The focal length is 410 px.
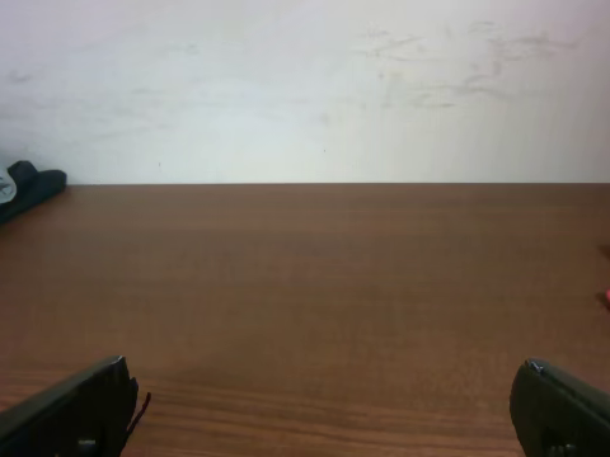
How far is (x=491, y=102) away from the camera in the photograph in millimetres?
534

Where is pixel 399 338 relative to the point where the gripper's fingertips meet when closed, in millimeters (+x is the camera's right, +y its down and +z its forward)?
(74, 56, 240)

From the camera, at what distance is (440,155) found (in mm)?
580

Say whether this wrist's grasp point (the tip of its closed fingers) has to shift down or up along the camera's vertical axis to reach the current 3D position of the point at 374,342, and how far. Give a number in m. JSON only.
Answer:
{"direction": "down", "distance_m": 0.058}

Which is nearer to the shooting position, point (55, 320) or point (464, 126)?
point (55, 320)

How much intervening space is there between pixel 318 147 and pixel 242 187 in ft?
0.431

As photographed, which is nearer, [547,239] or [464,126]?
[547,239]

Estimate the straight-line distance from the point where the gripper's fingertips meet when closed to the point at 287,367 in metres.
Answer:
0.235

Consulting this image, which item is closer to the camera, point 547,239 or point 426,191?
point 547,239

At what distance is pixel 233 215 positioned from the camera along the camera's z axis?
1.828 ft

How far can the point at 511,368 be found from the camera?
29.9 cm

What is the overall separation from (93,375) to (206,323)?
297 millimetres

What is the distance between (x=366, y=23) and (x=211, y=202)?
0.317m

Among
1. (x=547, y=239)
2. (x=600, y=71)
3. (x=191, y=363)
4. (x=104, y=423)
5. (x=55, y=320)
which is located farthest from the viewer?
(x=600, y=71)

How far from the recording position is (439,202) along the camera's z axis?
54.2 centimetres

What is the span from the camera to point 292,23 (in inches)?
20.79

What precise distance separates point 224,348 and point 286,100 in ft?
1.202

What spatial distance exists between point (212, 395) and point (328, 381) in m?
0.085

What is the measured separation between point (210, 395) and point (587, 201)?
1.667 ft

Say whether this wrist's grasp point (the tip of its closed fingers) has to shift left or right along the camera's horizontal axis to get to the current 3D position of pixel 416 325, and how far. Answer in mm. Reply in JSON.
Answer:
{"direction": "right", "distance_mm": 91}

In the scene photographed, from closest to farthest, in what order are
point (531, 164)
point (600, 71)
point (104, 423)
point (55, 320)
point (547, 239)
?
point (104, 423) < point (55, 320) < point (547, 239) < point (600, 71) < point (531, 164)

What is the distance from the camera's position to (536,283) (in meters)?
0.381

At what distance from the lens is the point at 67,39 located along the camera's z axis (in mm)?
585

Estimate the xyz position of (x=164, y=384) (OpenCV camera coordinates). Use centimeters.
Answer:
(-10.5, 11.7, 31.4)

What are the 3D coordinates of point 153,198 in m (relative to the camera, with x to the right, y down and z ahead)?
(-0.226, -0.045, 0.626)

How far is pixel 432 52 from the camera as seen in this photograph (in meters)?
0.518

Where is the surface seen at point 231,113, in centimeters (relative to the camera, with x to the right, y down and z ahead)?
(-10.5, -16.6, 59.9)
